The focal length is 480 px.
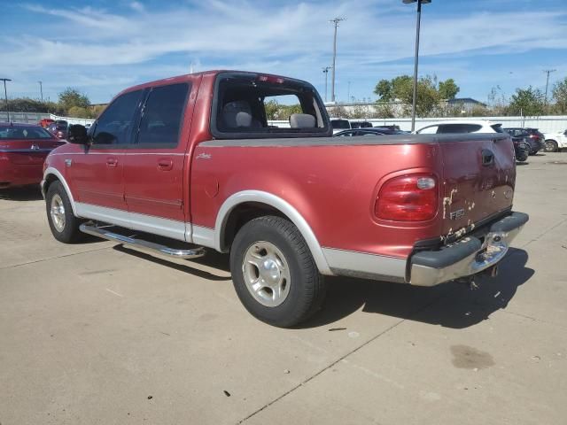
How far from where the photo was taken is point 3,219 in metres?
7.90

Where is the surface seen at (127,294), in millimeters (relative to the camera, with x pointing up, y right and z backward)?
(-749, -1429, -4348)

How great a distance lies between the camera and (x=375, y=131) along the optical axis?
16.2 meters

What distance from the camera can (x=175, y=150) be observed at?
4090 millimetres

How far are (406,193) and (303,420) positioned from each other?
1.38 meters

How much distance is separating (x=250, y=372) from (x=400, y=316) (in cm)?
146

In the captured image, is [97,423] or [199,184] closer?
[97,423]

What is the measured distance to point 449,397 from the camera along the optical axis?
2.72 metres

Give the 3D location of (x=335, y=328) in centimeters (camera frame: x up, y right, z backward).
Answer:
(-89, 40, -365)

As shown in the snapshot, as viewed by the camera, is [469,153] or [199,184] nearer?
[469,153]

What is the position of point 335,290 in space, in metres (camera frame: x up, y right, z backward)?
(-0.74, 0.49, -4.49)

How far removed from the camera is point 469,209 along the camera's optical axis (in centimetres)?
322

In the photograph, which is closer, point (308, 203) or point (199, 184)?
point (308, 203)

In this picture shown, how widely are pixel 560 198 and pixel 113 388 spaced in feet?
32.7

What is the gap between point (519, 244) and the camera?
6.06 m

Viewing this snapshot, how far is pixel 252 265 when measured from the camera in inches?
146

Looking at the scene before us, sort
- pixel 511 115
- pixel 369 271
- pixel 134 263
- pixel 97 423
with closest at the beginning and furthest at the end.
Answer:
pixel 97 423 < pixel 369 271 < pixel 134 263 < pixel 511 115

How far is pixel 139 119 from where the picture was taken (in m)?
4.68

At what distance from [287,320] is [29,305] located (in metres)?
2.29

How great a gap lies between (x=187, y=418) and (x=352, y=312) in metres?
1.80

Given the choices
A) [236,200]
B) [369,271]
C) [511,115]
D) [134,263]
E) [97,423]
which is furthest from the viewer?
[511,115]

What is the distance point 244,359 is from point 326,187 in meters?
1.26

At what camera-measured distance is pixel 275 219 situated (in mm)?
3486
